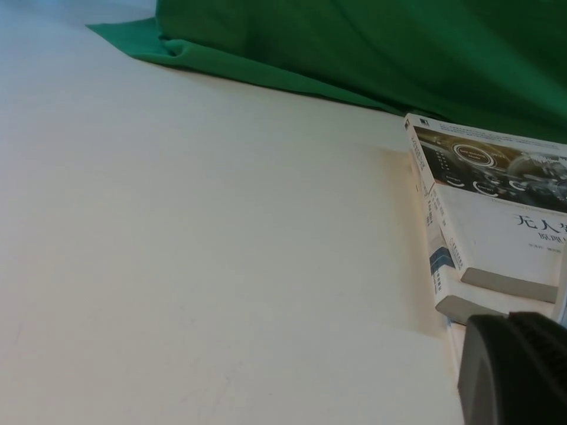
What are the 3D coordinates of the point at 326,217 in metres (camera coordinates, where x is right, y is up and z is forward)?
(0.033, -0.004, 0.406)

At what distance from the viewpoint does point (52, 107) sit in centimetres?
46.8

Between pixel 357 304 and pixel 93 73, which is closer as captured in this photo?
pixel 357 304

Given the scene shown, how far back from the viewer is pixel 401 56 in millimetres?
562

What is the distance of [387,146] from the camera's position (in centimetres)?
53.5

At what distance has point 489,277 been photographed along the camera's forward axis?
319 millimetres

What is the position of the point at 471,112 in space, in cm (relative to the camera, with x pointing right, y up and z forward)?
(20.8, 11.1, 58.8)

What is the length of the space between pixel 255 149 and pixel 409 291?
19.8cm

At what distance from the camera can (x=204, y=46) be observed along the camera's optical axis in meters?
0.575

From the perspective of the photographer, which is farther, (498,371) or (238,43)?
(238,43)

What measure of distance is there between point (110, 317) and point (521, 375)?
0.776 feet

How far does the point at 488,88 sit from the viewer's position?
1.862ft

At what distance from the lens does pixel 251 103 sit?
0.561 metres

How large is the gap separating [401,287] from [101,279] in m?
0.188

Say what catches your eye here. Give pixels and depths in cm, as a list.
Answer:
- books (514,248): 34.6 cm

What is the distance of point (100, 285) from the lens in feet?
0.997

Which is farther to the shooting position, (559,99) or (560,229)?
(559,99)

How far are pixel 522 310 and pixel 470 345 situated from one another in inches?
8.91
